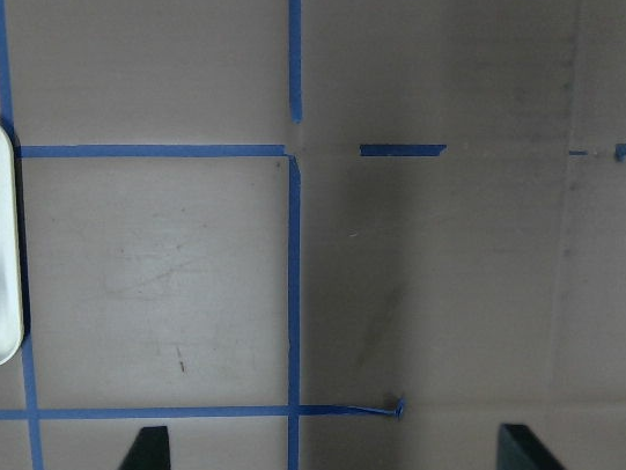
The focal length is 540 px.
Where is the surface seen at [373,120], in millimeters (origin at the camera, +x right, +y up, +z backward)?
(51, 97, -457)

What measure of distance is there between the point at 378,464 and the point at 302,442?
7.7 centimetres

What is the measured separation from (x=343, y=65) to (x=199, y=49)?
0.119 metres

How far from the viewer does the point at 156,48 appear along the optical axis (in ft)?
1.433

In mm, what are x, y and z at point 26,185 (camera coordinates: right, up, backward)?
(-245, 42, -449)

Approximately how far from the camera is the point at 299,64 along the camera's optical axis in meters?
0.446

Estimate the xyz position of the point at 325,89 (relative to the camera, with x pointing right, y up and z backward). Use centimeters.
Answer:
(1.1, 12.2, -45.1)

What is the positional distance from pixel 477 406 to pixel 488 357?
5.0cm

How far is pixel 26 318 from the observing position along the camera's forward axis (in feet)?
1.537

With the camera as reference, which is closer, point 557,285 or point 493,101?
point 493,101

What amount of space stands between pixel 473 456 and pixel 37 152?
1.590 ft

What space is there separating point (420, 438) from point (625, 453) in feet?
0.666

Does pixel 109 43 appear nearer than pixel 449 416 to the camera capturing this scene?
Yes

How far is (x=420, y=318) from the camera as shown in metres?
0.490

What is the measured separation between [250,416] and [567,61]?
1.376 ft

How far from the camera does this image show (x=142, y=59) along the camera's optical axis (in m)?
0.438

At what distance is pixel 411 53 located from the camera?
0.450 m

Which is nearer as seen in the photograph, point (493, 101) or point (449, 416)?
point (493, 101)

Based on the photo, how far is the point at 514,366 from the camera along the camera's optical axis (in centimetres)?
50.4

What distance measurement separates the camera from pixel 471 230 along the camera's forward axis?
1.572ft

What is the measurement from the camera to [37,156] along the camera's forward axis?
1.463 ft
